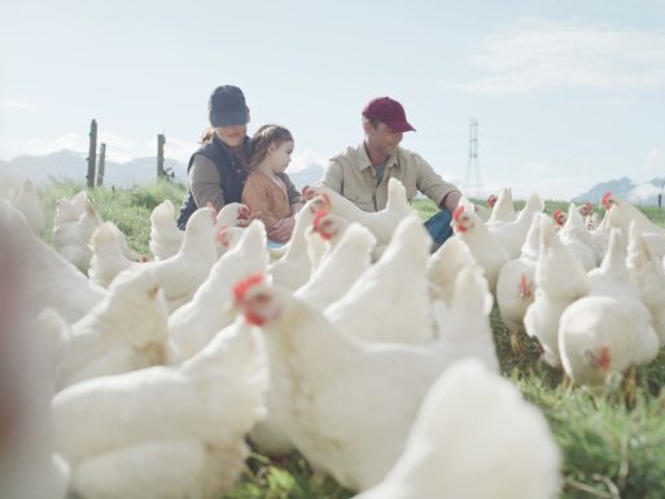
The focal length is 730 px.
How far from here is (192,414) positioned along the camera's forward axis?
6.83ft

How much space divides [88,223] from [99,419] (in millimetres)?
4233

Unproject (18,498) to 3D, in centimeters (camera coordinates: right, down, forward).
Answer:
(-73, 58, 170)

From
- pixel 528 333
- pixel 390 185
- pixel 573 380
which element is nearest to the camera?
pixel 573 380

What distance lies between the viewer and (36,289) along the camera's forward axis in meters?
3.20

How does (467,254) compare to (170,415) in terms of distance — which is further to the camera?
(467,254)

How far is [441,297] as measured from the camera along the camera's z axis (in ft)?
9.96

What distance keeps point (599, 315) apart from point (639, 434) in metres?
0.77

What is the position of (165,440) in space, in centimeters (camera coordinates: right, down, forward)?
(-48, 54, 207)

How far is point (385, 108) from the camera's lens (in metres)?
6.18

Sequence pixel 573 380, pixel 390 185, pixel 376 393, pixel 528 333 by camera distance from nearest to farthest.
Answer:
pixel 376 393 → pixel 573 380 → pixel 528 333 → pixel 390 185

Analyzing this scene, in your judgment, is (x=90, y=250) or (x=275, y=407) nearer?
(x=275, y=407)

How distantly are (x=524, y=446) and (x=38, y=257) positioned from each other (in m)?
2.69

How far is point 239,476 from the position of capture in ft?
7.50

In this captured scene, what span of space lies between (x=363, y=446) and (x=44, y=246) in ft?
6.93

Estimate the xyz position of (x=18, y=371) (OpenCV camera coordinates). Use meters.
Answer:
(-0.69, 0.27, 1.60)

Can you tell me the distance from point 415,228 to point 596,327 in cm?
87

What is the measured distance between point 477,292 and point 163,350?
1168 mm

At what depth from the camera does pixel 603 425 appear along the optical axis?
2.30 metres

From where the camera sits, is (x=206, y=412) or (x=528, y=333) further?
(x=528, y=333)

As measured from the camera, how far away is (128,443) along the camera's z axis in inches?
81.4

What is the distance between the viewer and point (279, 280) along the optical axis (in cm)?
388

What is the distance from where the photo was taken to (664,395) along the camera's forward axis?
2.65 metres
